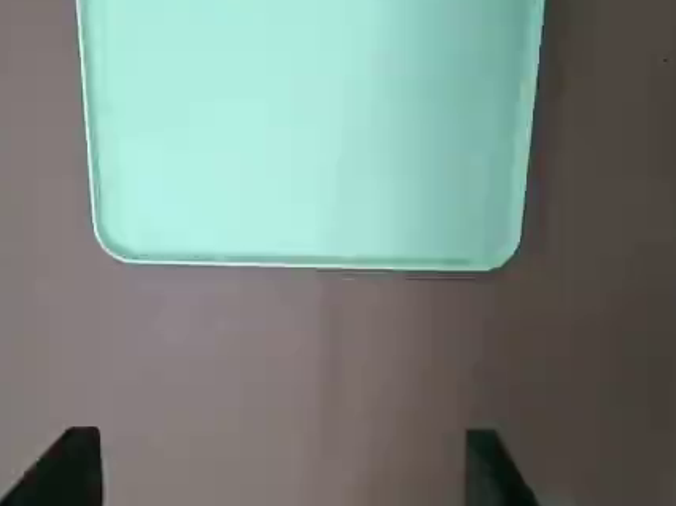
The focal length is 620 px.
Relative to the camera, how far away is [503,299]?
581 millimetres

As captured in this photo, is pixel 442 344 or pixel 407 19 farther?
pixel 442 344

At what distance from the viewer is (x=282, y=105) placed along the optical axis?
1.737 feet

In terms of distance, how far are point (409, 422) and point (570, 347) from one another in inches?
6.71

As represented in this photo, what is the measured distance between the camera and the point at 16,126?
1.743 feet

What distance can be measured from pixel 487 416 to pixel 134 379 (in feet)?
1.143

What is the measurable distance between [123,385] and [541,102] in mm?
471

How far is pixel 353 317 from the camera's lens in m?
0.585

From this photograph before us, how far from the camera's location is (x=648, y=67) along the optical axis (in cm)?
52.5

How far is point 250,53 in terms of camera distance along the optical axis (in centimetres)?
51.7

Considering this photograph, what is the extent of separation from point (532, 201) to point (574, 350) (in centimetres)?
15.5

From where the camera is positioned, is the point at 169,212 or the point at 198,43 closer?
the point at 198,43

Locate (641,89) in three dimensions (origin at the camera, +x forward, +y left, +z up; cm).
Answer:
(53.0, -26.0, 14.0)

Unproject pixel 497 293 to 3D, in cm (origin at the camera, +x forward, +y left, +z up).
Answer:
(58.0, -14.7, -3.8)

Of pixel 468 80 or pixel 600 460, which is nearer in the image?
pixel 468 80

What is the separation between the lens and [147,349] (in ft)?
1.940

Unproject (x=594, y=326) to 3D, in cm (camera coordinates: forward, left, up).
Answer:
(59.0, -24.1, -7.0)

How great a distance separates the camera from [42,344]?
0.589 meters

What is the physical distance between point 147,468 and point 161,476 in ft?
0.055

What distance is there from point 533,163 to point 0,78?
18.53 inches

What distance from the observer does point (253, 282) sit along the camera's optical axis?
57.4 centimetres

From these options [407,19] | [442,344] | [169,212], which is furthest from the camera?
[442,344]

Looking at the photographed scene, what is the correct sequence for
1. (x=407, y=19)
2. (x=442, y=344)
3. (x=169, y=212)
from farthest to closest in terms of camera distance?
(x=442, y=344), (x=169, y=212), (x=407, y=19)
